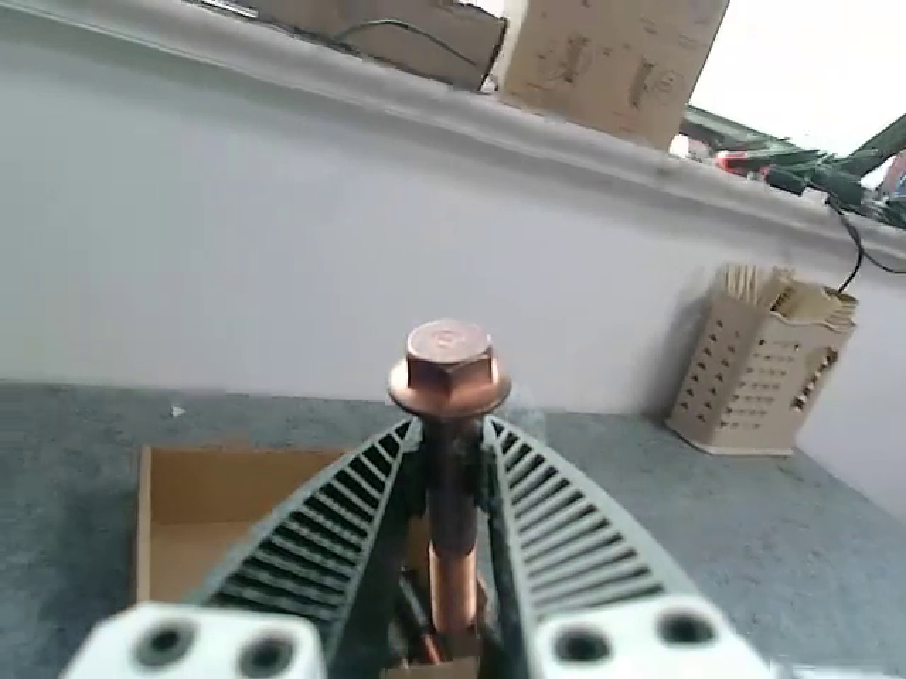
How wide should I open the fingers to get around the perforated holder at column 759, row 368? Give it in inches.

About 5.5 in

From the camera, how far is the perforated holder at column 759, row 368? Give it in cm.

About 63.4 cm

